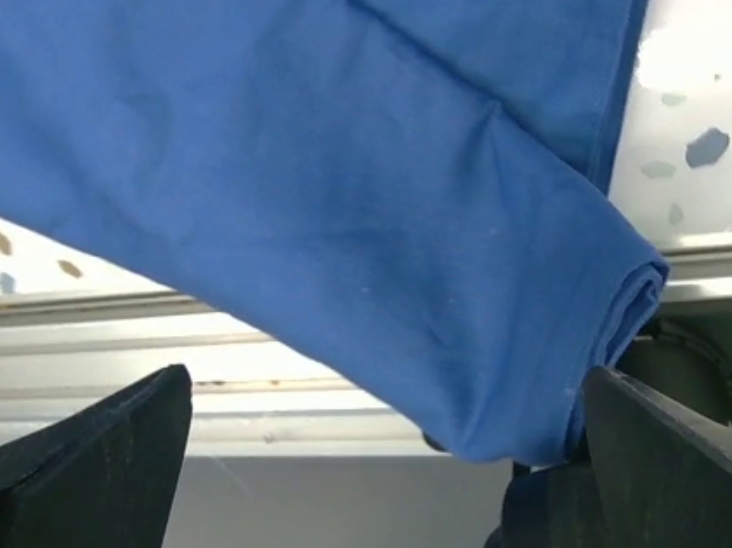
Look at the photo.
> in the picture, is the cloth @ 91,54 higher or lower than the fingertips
higher
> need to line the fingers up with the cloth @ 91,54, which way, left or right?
left
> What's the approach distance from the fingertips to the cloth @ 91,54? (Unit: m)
0.140m
